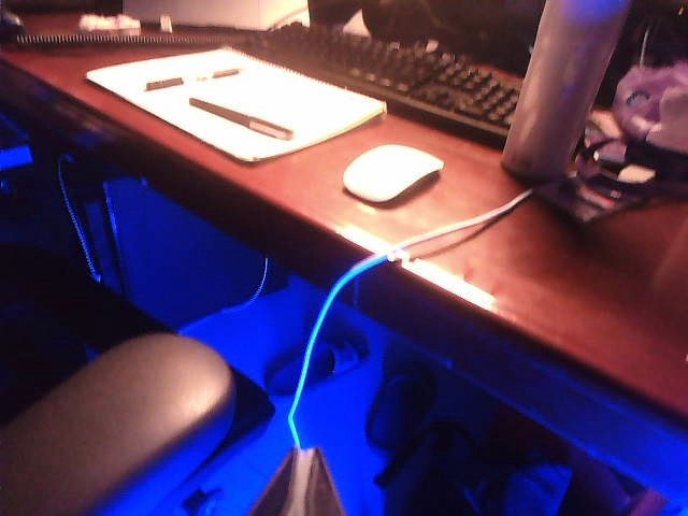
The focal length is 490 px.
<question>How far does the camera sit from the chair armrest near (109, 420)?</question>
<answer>Approx. 27.1 cm.</answer>
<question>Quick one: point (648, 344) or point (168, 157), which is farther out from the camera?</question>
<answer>Point (168, 157).</answer>
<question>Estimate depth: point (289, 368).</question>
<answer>Approx. 119.9 cm.</answer>
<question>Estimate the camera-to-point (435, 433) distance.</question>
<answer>Approx. 109.4 cm.</answer>
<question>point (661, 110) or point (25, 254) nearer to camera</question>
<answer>Point (661, 110).</answer>
